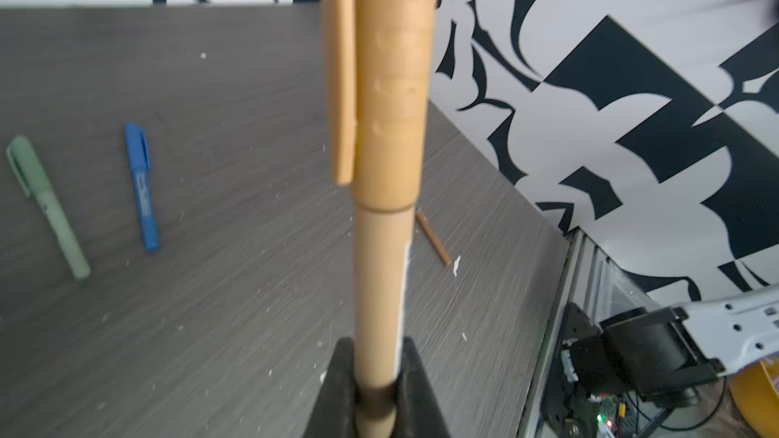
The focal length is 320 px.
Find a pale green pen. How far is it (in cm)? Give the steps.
Position in the image: (32, 178)
Edges: (12, 139), (83, 279)
Size in the image = √((83 − 12)² + (279 − 139)²) = 157 px
Real size ≈ 13.7 cm
Distance = focal length × real size / size in the image = 320 × 13.7 / 157 = 27.9 cm
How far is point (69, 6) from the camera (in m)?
0.399
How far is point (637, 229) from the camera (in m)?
0.611
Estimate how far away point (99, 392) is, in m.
0.225
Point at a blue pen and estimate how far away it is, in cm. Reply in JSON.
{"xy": [136, 146], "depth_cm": 32.6}
